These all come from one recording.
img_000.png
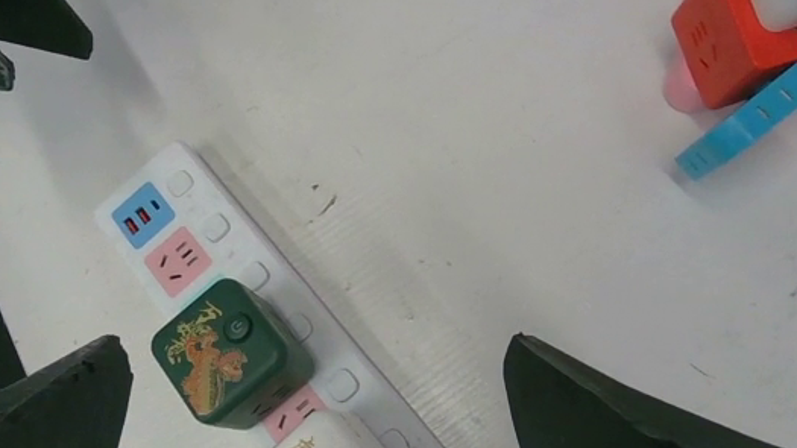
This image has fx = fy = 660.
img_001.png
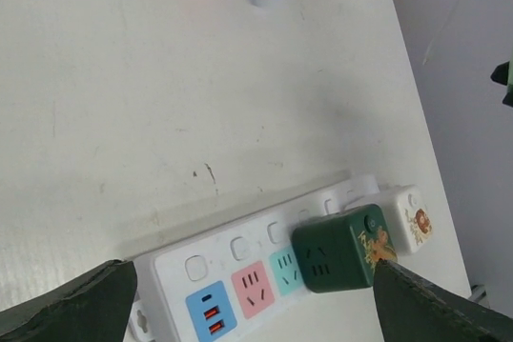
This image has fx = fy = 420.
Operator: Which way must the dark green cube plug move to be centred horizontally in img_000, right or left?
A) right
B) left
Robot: A)
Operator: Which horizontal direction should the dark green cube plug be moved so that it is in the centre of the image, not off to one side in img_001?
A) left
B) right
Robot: A)
